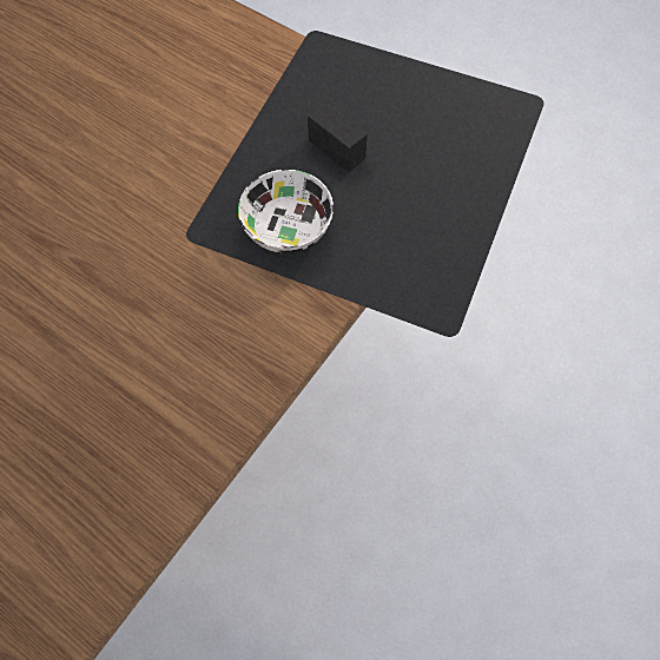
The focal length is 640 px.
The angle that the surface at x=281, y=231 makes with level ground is 0 deg.
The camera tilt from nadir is 25 deg.
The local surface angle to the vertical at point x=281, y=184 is 26 deg.
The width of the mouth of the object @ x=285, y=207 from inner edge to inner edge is 4.7 in.
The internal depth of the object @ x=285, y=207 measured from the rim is 1.4 in.
